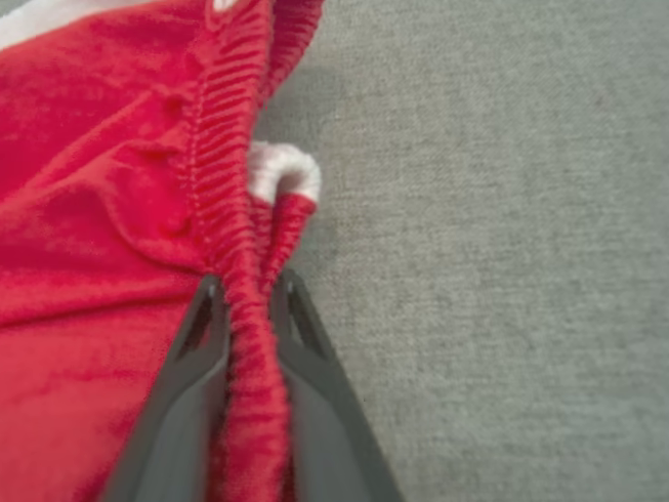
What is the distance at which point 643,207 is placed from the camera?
4.55 inches

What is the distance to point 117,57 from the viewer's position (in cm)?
11.1

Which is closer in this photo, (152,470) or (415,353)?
(152,470)

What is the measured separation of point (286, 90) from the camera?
0.139 meters

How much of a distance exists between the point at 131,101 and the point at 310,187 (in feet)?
0.158

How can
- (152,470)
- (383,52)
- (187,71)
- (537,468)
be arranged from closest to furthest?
(152,470) → (537,468) → (187,71) → (383,52)

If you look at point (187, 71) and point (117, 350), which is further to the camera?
point (187, 71)

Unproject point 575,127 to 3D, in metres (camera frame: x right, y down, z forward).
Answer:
(0.054, -0.028, 0.128)

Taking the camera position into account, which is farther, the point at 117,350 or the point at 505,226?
the point at 505,226

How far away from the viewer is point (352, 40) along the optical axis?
0.491 ft

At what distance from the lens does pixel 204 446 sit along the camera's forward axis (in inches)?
2.60

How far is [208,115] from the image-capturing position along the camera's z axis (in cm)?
9.8

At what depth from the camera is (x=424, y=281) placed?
4.22 inches

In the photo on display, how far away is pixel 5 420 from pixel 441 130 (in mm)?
112

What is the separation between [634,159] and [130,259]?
11.0 centimetres

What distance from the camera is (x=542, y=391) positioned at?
0.096m

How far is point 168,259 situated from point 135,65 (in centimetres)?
5.0

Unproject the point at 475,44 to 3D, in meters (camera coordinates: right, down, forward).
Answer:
(0.037, -0.056, 0.146)

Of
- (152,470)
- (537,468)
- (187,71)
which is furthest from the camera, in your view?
(187,71)

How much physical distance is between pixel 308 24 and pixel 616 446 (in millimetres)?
102

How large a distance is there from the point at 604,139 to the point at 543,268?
3.8 centimetres

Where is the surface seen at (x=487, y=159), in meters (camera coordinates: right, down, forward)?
(0.034, -0.021, 0.123)

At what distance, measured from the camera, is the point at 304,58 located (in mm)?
146
